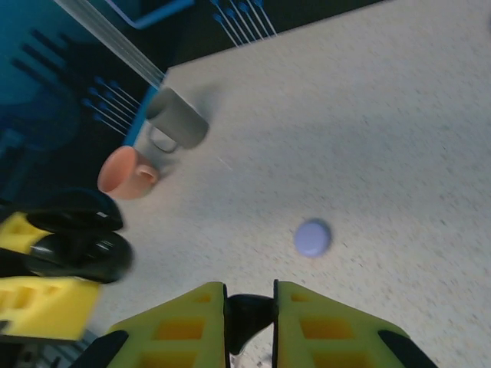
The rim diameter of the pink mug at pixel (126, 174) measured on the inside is 0.11 m.
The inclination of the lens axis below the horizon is 47 deg.
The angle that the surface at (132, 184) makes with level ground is 80 deg.
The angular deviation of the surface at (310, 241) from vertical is 88 deg.
